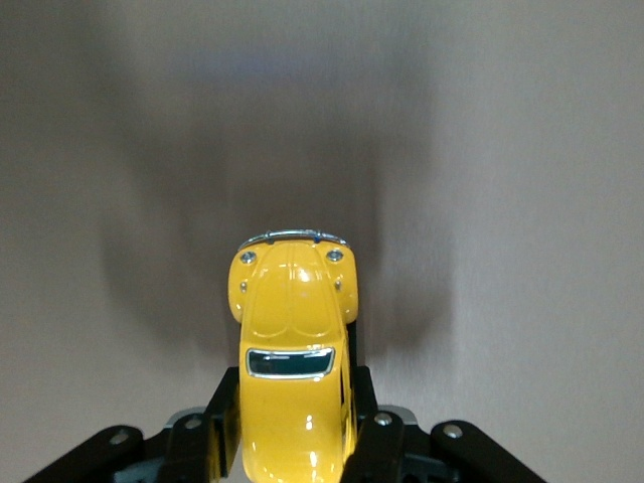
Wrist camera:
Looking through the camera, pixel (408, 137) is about 14 cm away.
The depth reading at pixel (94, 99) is 15 cm.
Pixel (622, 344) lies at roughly 15 cm from the camera.
